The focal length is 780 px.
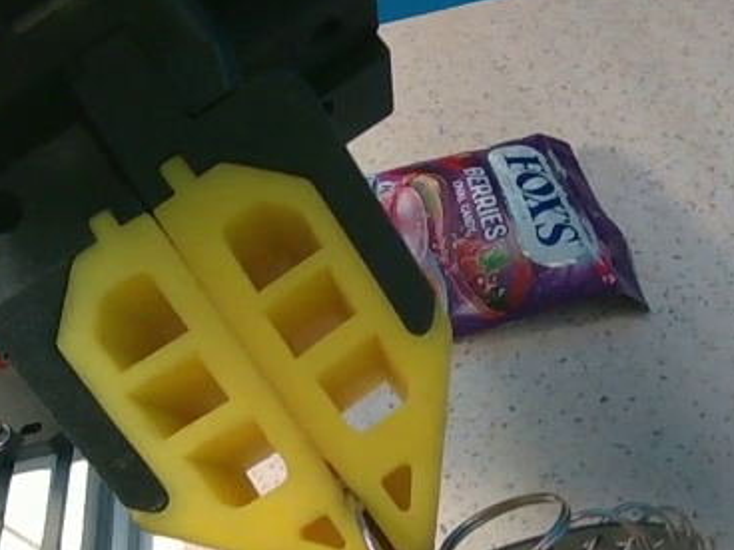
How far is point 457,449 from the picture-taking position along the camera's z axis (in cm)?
33.3

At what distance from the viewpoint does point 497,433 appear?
1.103 feet

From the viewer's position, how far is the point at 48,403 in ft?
0.328

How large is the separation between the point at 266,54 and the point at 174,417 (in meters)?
0.062

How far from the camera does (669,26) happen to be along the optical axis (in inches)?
21.56

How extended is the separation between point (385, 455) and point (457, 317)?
0.880 feet

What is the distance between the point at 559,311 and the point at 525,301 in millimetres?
24

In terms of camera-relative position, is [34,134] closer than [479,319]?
Yes

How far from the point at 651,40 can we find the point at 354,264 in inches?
19.59

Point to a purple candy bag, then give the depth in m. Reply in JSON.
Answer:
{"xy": [513, 236], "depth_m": 0.380}

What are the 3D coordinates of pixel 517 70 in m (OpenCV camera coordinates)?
(0.101, -0.136, 0.540)

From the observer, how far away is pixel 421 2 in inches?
25.58

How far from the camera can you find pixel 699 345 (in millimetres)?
352

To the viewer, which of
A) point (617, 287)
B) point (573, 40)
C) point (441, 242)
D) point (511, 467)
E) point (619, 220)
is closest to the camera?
point (511, 467)

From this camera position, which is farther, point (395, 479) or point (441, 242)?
point (441, 242)

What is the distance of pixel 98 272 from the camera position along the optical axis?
10.1 cm

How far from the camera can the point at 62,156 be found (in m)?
0.105

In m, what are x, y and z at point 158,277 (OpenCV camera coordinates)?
(-0.027, 0.001, 0.102)
